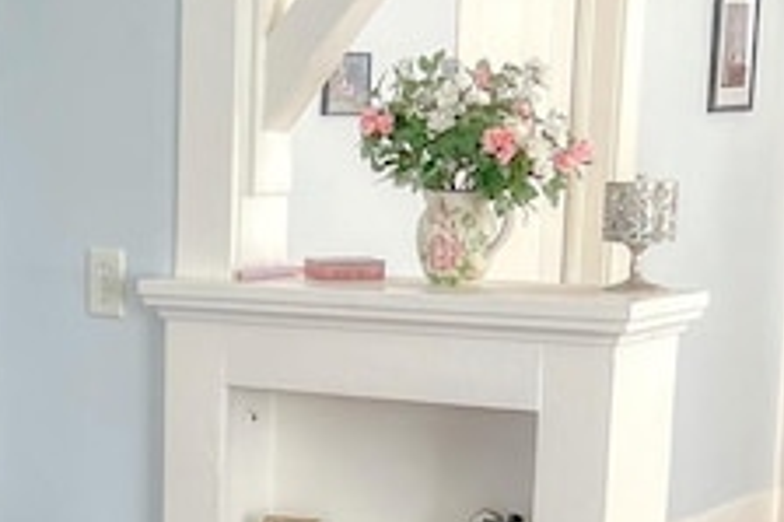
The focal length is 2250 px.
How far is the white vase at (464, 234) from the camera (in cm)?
340.0
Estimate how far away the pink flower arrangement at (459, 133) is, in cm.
337.7
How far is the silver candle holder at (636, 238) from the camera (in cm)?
337.9
